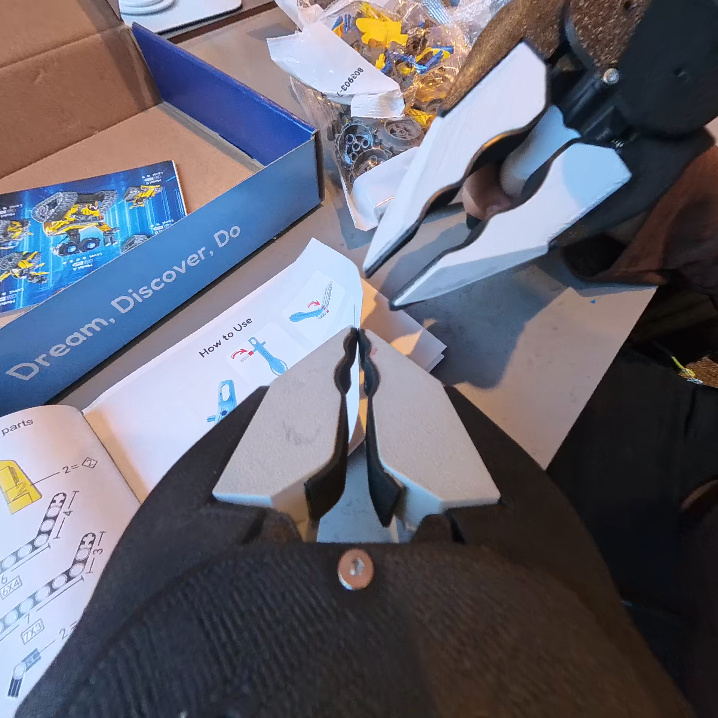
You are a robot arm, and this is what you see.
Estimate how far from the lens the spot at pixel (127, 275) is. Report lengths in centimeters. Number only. 17.1
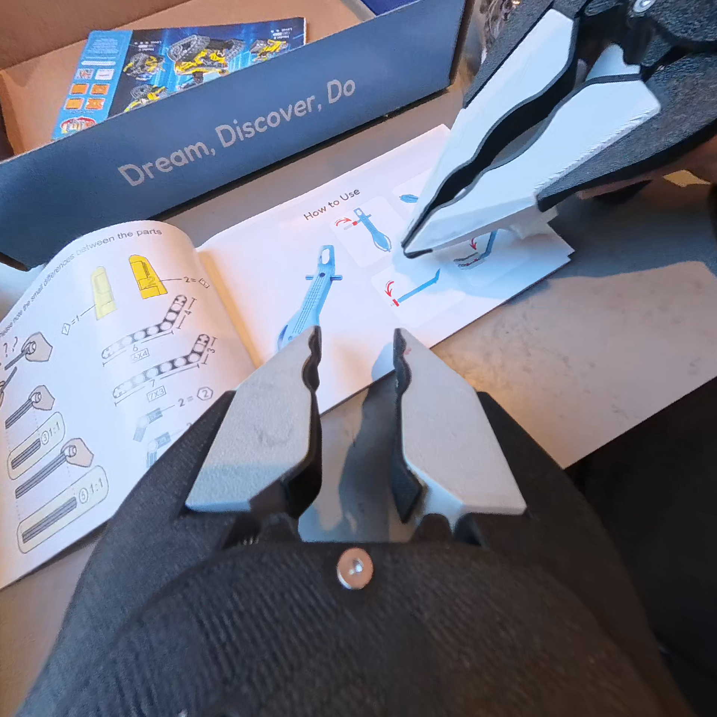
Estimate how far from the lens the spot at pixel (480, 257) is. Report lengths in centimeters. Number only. 18.3
